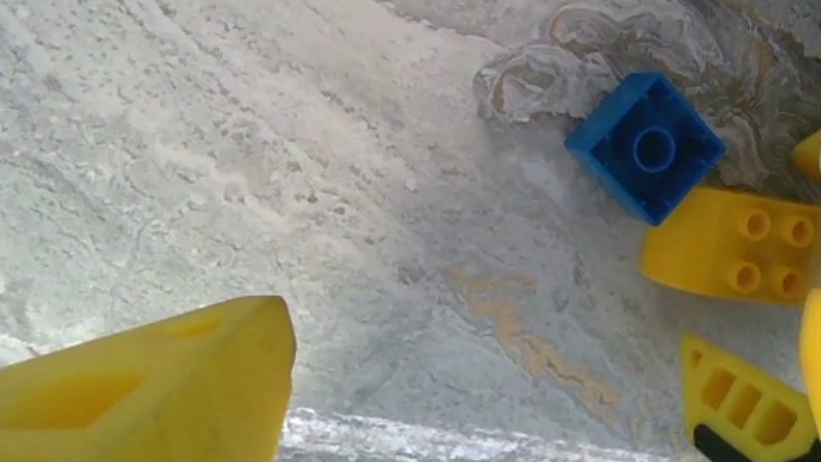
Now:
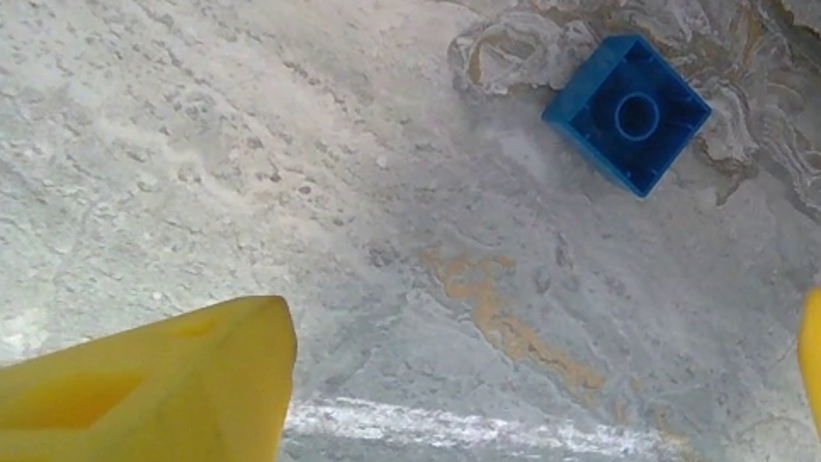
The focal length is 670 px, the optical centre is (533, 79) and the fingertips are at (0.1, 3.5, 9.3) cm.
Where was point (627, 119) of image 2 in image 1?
[645, 151]
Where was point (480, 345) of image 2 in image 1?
[501, 360]
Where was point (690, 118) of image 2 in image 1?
[705, 154]
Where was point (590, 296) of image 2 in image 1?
[606, 315]
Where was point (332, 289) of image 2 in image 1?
[363, 304]
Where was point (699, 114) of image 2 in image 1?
[714, 151]
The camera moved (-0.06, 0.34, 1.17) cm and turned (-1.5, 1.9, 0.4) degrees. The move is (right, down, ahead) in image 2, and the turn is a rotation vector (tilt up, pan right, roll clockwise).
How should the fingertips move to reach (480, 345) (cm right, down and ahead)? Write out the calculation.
Match in image 1: (501, 360)
Lens distortion: small
Without the rotation = (501, 360) rotated by (1.5, -1.9, -0.4) degrees = (481, 340)
Parallax in y = 340 - 345 = -5 px, too small to triangulate
Estimated depth ≈ 19.1 cm
Right of the camera = (x - centre x) * depth / focal length = (480 - 533) * 19.1 / 670 = -1.5 cm
Down from the camera = (y - centre y) * depth / focal length = (345 - 79) * 19.1 / 670 = 7.6 cm
Offset = (right, down, depth) - fingertips = (-1.5, 7.6, 19.1) - (0.1, 3.5, 9.3) = (-1.6, 4.1, 9.8) cm
Between the fingers? no
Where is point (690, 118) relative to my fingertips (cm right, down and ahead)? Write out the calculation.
Match in image 1: (705, 154)
Lens distortion: small, but there's too little parallax to triangulate reliably
Estimated depth ≈ 18.8 cm
Right of the camera = (x - centre x) * depth / focal length = (690 - 533) * 18.8 / 670 = 4.4 cm
Down from the camera = (y - centre y) * depth / focal length = (118 - 79) * 18.8 / 670 = 1.1 cm
Offset = (right, down, depth) - fingertips = (4.4, 1.1, 18.8) - (0.1, 3.5, 9.3) = (4.3, -2.4, 9.5) cm
Between the fingers? no
